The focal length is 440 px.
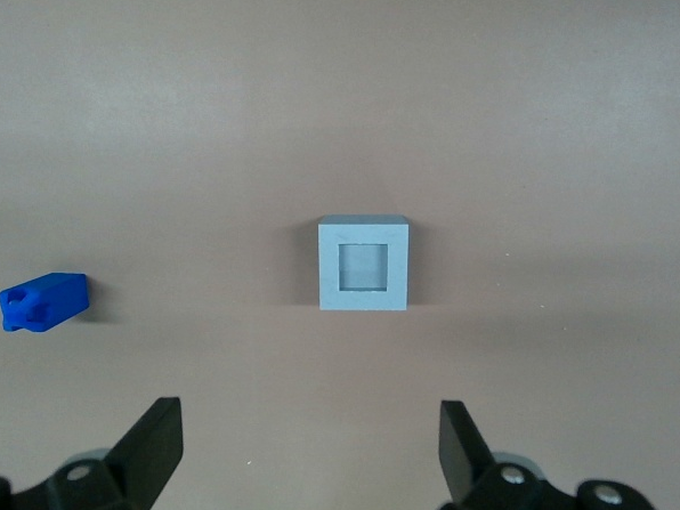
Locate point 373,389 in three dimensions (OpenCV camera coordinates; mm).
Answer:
(43, 172, 562)

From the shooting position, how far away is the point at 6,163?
1.709 feet

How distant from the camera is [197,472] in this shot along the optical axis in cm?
59.9

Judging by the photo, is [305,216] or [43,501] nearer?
[43,501]

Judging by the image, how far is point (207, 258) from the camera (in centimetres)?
53.6

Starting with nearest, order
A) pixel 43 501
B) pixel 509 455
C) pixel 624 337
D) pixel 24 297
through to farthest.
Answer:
pixel 43 501
pixel 24 297
pixel 624 337
pixel 509 455

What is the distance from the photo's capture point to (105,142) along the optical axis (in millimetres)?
511

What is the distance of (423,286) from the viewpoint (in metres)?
0.531

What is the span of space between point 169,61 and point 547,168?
44.4cm

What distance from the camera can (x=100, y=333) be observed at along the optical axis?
1.845ft

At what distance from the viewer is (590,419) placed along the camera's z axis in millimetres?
558

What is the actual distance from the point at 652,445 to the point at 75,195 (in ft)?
2.586

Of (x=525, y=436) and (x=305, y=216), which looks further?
(x=525, y=436)

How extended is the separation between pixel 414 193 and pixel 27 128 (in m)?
0.457

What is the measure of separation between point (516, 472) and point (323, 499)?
23.03 inches

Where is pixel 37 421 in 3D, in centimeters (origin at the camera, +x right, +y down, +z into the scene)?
(-40.5, 22.3, 59.1)

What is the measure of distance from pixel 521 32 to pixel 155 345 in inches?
22.36

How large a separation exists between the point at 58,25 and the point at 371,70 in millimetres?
352

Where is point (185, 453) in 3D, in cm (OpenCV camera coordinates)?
(-20.8, 26.7, 59.4)

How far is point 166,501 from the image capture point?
2.001ft

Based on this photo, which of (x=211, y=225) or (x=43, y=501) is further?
(x=211, y=225)

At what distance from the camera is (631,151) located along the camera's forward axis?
1.598 feet

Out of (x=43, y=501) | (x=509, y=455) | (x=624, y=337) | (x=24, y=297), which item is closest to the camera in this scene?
(x=43, y=501)
